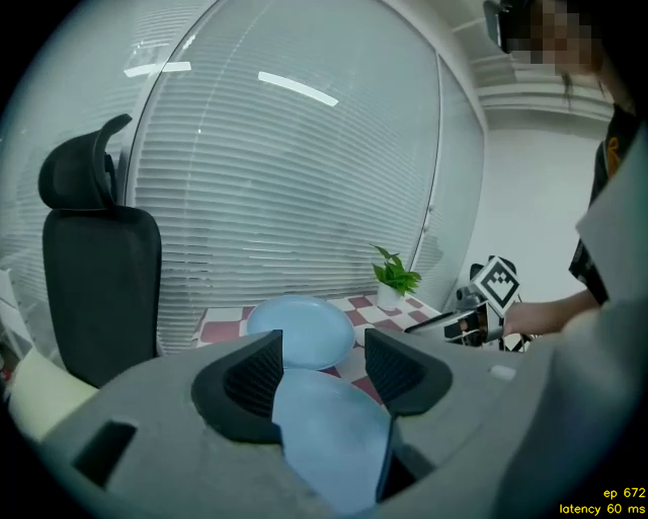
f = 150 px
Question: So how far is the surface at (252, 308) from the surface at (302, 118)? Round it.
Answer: Approx. 55 cm

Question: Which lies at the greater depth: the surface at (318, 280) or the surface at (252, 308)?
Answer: The surface at (318, 280)

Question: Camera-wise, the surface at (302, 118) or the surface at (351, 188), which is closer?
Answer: The surface at (302, 118)

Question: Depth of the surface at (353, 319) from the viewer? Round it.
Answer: Approx. 44 cm

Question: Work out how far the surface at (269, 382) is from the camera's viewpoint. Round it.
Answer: Approx. 7 cm

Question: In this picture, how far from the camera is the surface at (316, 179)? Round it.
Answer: Approx. 41 cm

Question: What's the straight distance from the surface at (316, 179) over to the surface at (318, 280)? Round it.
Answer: Approx. 32 cm

